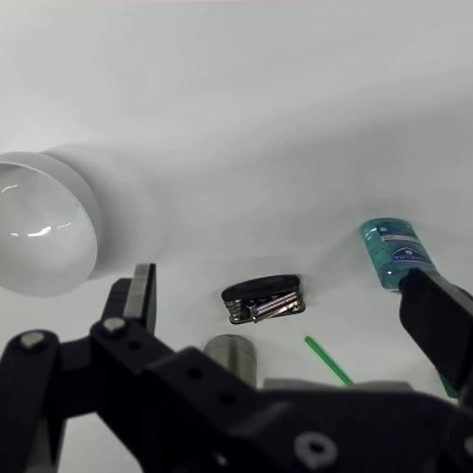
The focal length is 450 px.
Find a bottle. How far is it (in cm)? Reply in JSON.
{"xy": [397, 248], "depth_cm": 40.6}
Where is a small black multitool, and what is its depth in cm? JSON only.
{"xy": [265, 298], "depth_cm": 49.6}
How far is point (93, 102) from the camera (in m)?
0.427
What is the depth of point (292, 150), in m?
0.427
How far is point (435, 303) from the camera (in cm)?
14.3
